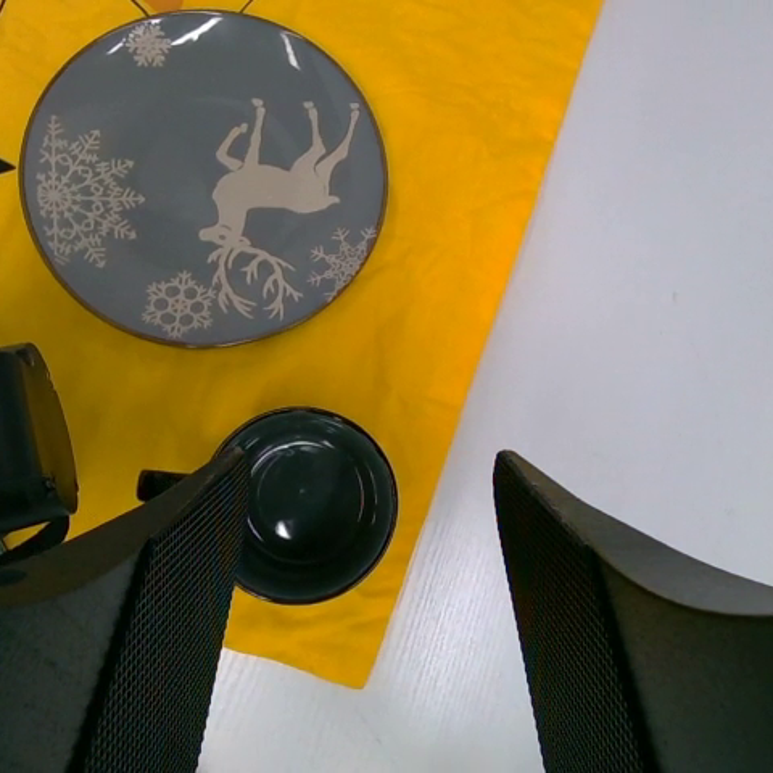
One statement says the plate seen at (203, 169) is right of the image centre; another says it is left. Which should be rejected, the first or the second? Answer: The first.
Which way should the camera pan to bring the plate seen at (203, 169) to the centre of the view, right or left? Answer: Left.
